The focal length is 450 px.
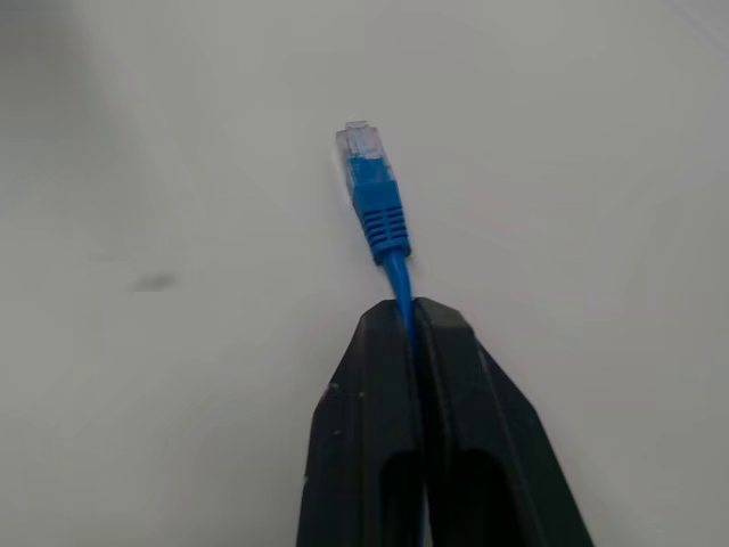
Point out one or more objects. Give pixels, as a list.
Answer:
- blue Ethernet cable (376, 205)

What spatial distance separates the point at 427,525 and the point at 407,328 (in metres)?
0.034

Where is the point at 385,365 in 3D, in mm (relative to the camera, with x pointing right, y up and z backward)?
(4, -14, -70)

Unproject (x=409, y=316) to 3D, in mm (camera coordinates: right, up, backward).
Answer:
(10, -9, -91)

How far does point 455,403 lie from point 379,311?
0.027 metres

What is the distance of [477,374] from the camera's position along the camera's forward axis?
0.068m

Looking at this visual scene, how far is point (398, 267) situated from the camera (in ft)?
0.339

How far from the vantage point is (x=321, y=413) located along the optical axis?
0.065 metres

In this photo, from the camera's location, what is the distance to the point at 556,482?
5.7cm

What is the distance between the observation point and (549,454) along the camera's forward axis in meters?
0.061

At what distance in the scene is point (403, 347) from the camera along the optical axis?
0.074 m

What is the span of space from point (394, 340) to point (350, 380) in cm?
1.1

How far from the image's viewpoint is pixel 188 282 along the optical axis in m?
0.104

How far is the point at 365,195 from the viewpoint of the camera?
10.7cm

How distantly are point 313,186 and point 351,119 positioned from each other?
1.08 inches
